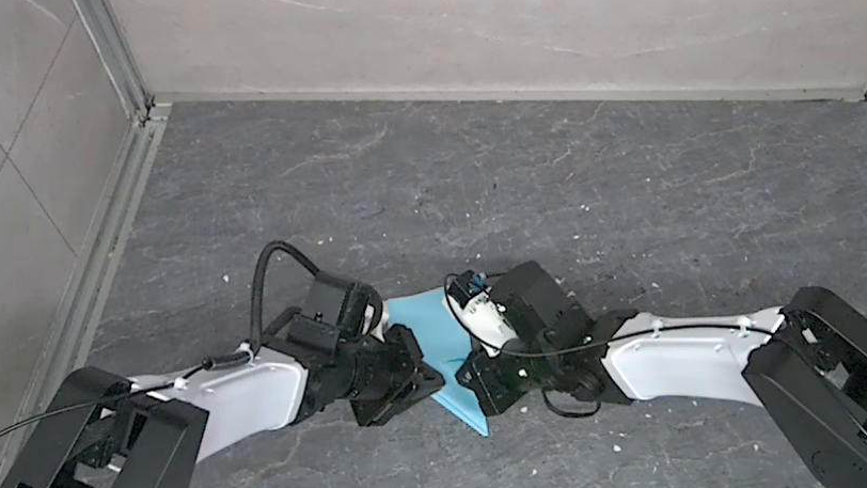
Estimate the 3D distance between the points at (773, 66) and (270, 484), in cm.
94.4
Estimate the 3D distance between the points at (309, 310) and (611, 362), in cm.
28.9
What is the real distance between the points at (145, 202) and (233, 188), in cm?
12.2
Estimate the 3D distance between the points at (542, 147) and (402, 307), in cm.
32.7
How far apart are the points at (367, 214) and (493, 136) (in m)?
0.232
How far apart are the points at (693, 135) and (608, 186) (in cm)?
17.4
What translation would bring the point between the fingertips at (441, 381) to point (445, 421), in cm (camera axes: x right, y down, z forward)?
0.5, 4.4, -0.6
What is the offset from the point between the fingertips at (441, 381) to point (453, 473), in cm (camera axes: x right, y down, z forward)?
1.5, 8.9, -4.4
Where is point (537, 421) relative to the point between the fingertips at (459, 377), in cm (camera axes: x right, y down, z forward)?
9.1, 4.2, -3.0
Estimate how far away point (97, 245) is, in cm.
111.2
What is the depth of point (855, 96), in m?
1.273
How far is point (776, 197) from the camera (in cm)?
111.8
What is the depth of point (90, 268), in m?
1.092
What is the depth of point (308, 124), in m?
1.202
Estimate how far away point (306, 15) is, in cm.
115.7
